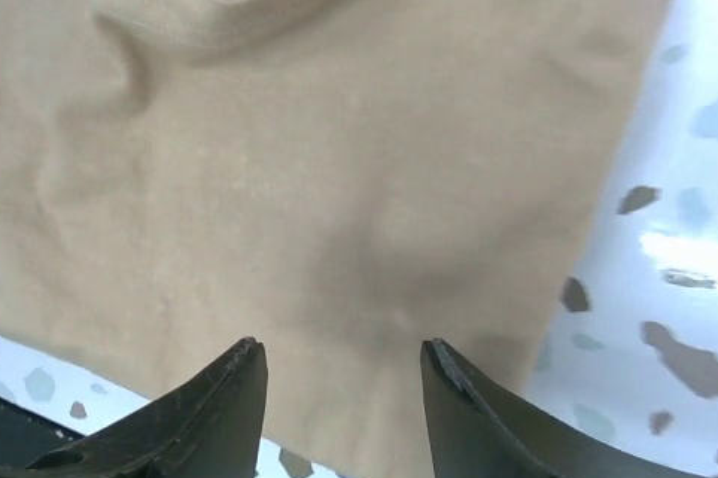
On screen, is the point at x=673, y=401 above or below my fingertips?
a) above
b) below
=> b)
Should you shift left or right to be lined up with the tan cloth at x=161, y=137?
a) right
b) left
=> b)
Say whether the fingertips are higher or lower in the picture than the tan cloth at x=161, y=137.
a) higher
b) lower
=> b)
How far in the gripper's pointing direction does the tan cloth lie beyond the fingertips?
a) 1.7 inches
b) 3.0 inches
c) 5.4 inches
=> b)
